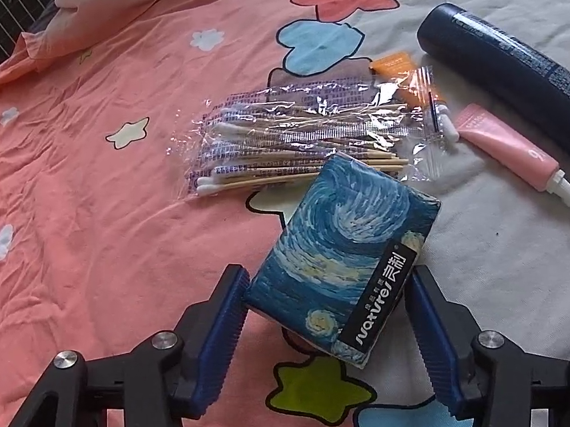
### I'd like to know the width of the tissue pack. Measure in centimeters. Answer in JSON.
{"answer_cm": 4.3}

### How far is the pink tube seen at (x=506, y=149) from the orange tube seen at (x=403, y=72)? Measure in centimeters. Answer in JSON.
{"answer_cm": 7.2}

### Which is the more faraway one, the orange tube seen at (x=403, y=72) or the dark blue tube seen at (x=529, y=89)? Answer in JSON.
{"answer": "orange tube"}

### How far from the tissue pack seen at (x=346, y=243) is the dark blue tube seen at (x=529, y=89)? Measure in centimeters. Answer in JSON.
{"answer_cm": 11.3}

